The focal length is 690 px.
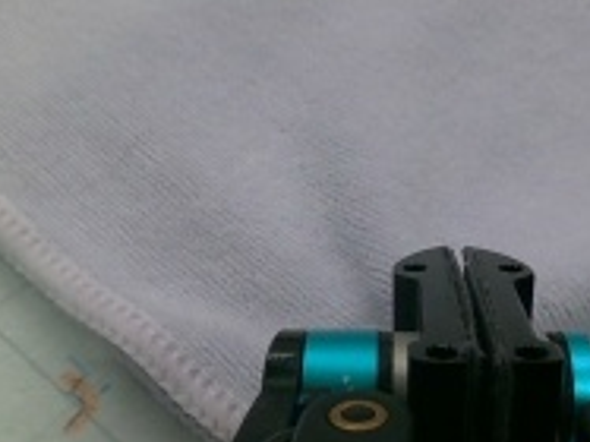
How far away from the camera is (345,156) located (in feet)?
0.488

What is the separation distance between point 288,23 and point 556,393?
0.124 m

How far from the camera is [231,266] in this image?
135mm

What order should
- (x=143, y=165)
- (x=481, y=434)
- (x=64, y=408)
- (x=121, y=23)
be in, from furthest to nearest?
(x=121, y=23), (x=143, y=165), (x=64, y=408), (x=481, y=434)

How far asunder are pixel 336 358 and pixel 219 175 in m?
0.070

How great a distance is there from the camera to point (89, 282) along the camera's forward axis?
0.128 meters

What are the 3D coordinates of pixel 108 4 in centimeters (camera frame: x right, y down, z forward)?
(-4.3, -5.1, 17.5)

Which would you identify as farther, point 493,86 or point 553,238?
point 493,86

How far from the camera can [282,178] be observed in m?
0.146

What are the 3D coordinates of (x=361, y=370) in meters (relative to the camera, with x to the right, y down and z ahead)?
(0.008, 0.018, 0.083)

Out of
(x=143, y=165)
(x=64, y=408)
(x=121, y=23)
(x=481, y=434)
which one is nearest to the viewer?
(x=481, y=434)

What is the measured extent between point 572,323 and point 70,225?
0.314ft

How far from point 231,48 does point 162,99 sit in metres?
0.022

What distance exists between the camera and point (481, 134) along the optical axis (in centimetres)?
15.5

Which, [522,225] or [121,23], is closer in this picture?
[522,225]

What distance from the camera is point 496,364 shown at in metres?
0.076

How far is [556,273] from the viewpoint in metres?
0.120

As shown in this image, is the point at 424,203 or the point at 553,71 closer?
the point at 424,203

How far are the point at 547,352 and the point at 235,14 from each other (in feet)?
0.412

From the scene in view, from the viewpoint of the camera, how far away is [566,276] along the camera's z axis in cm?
11.9

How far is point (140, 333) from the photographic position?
119 mm

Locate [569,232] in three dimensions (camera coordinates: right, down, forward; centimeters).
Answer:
(5.5, 0.2, 13.0)
